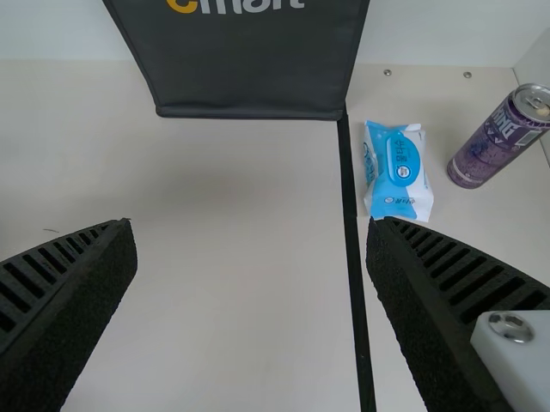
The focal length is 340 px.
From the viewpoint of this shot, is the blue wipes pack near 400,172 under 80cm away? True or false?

True.

